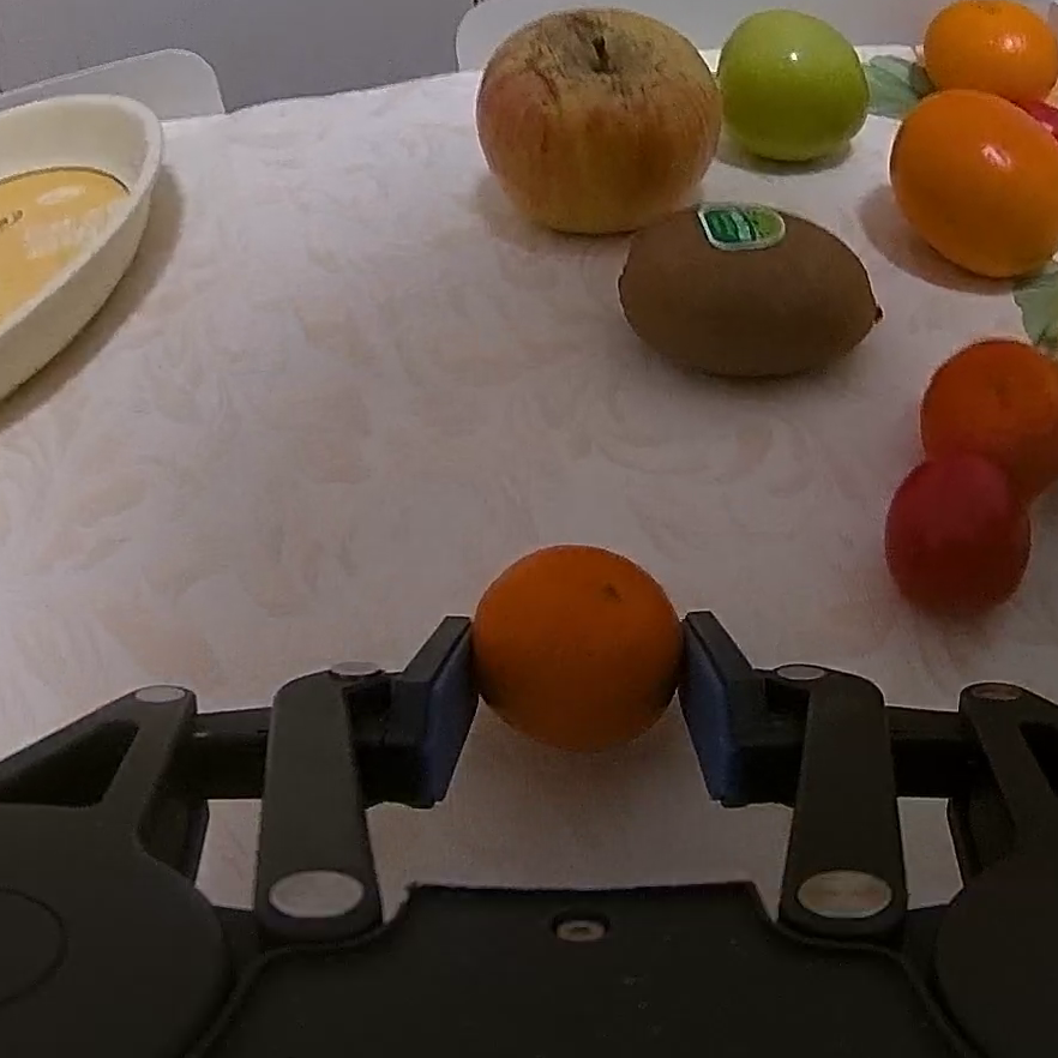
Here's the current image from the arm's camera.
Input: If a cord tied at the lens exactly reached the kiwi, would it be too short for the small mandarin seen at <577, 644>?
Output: no
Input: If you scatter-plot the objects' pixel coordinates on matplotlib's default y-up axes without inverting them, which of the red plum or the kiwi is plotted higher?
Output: the red plum
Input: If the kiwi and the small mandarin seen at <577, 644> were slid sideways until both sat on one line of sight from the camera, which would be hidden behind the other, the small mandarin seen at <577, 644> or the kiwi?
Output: the kiwi
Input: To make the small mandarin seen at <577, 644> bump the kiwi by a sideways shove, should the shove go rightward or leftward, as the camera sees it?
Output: rightward
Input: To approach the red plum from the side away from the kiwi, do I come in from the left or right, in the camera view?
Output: right
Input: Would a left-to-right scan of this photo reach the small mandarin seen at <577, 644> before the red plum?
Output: yes
